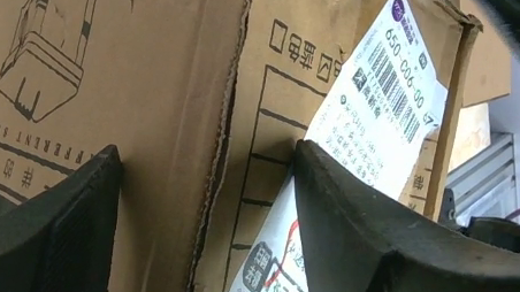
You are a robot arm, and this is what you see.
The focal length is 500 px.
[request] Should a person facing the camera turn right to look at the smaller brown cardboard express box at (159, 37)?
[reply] Yes.
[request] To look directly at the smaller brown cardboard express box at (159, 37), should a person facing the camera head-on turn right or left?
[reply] Right.
